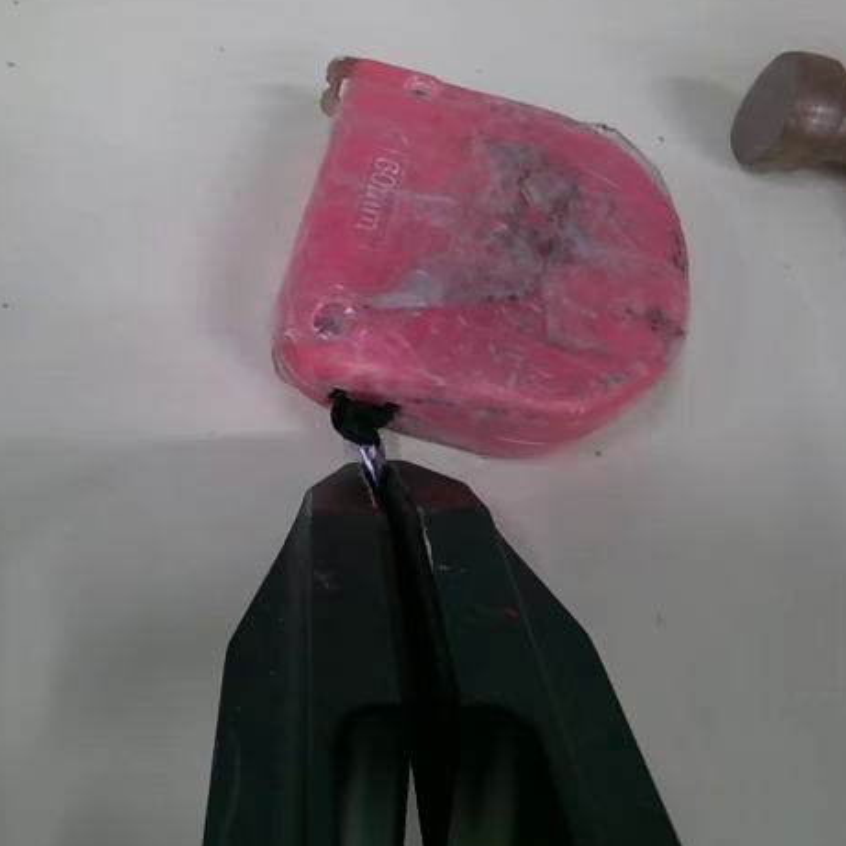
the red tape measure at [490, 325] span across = 5 cm.
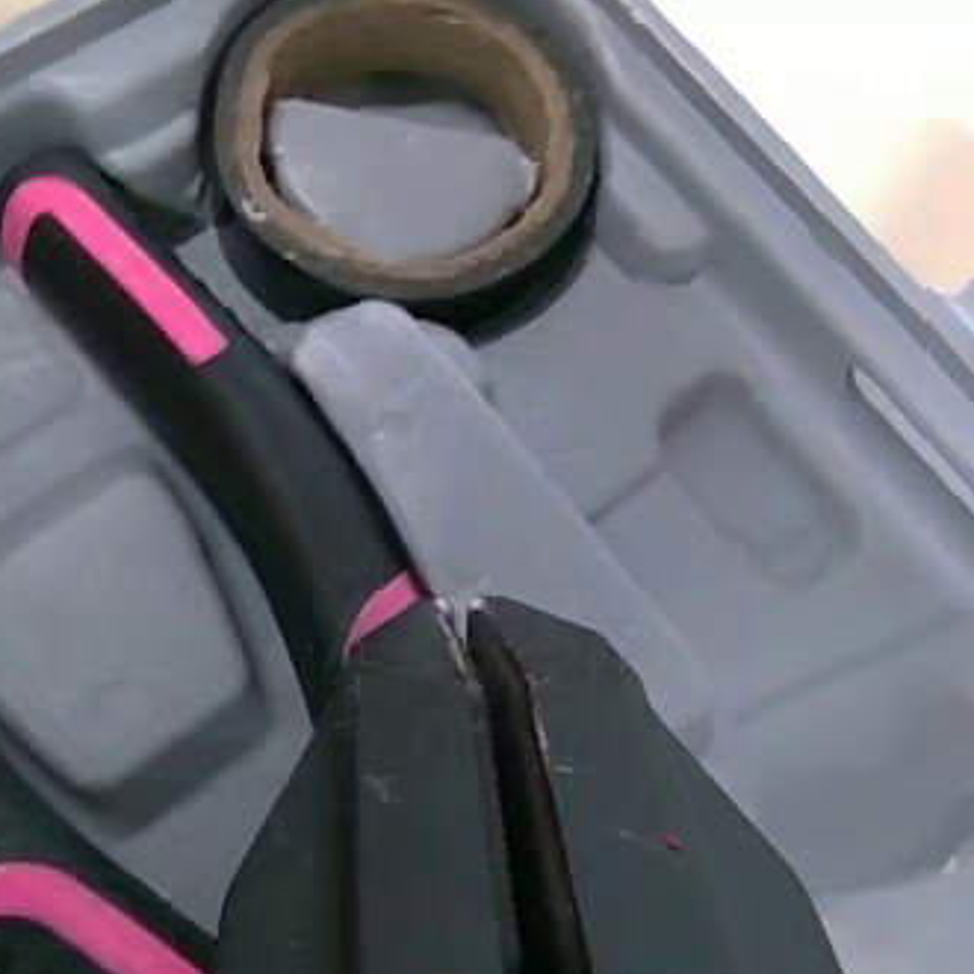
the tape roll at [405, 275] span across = 4 cm.
